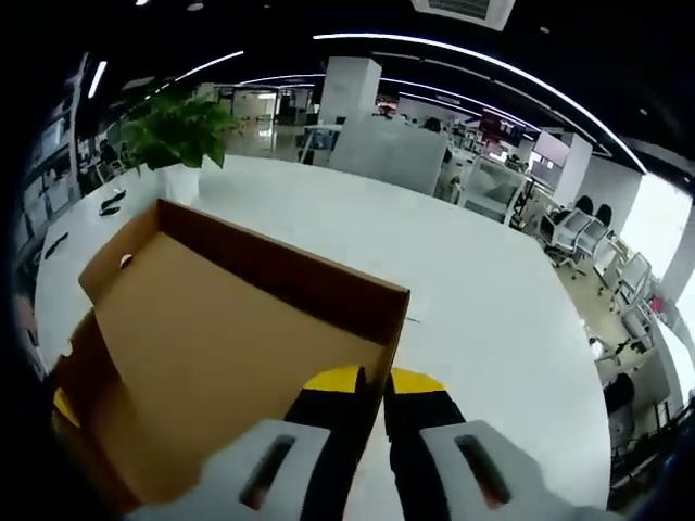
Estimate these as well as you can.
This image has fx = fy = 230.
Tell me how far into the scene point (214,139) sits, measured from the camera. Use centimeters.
43.6 cm.
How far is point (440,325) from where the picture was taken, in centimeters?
32.8 cm.
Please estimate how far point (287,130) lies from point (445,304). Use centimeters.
597.4 cm.
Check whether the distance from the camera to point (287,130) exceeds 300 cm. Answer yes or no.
Yes.
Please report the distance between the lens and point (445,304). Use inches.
14.4 in.
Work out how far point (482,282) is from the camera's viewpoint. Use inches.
17.1 in.
